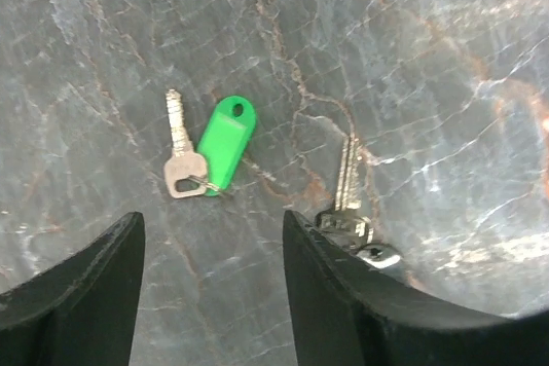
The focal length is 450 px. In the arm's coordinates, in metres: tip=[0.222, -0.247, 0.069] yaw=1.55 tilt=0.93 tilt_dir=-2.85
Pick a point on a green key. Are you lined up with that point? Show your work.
Green key: at (227, 132)
Going straight down, the gripper lands at: (263, 205)
Error right in the picture ≈ -0.015 m
Error up in the picture ≈ 0.034 m
Picture right, in the arm's axes = (cos(yaw), sin(yaw)) = (cos(1.55), sin(1.55)) = (0.021, 1.000)
Picture up, in the arm's axes = (-sin(yaw), cos(yaw)) = (-1.000, 0.021)
Move = error right × picture right + error up × picture up = -0.015 × (0.021, 1.000) + 0.034 × (-1.000, 0.021) = (-0.034, -0.014) m
Goal = tip + move = (0.222, -0.247) + (-0.034, -0.014) = (0.188, -0.261) m
Distance to move = √((-0.034)² + (-0.014)²) = 0.037 m
Lined up (within 0.02 m)? 0.037 ≥ 0.02, so no
